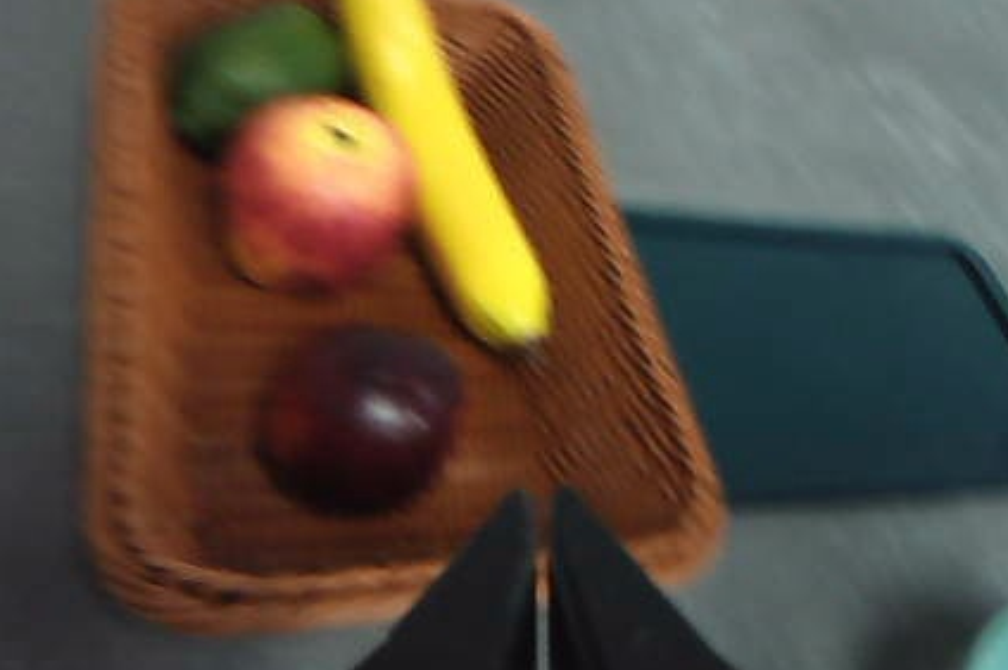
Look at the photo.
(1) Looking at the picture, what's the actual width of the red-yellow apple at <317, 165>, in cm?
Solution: 6.6
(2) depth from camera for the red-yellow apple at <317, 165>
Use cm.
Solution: 37.1
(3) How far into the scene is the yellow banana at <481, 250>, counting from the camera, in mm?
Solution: 412
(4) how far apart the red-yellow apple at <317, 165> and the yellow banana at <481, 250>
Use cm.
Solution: 7.4
